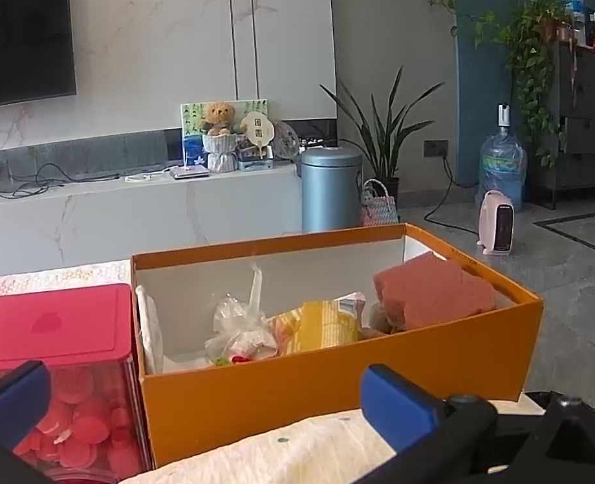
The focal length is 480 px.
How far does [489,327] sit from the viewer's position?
30.7cm

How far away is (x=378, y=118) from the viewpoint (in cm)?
225.7

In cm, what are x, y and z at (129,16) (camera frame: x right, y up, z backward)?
(-66.7, 95.7, -178.6)

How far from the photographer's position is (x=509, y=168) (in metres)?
2.37

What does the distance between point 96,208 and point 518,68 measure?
231.6 centimetres

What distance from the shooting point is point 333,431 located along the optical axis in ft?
0.62

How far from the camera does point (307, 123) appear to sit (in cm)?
220.4

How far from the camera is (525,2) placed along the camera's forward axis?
2349 mm

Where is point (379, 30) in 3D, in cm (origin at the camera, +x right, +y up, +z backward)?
(43.7, 102.7, -220.6)

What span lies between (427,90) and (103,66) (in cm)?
155.4

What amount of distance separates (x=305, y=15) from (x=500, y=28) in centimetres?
111.6

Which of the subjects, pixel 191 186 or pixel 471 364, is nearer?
pixel 471 364

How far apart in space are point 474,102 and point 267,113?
47.09 inches

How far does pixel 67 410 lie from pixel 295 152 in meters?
1.93

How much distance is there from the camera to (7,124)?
172.0 cm

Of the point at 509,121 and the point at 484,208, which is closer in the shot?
the point at 484,208

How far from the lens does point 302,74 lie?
2126 mm

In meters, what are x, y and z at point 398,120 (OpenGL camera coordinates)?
(0.482, 0.556, -2.172)

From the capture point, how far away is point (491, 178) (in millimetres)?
2446

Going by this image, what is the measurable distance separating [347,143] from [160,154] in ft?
2.92

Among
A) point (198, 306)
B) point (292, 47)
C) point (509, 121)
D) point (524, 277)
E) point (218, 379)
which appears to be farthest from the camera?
point (509, 121)

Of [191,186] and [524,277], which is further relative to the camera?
[191,186]

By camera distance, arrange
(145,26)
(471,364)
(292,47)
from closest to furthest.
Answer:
(471,364) < (145,26) < (292,47)
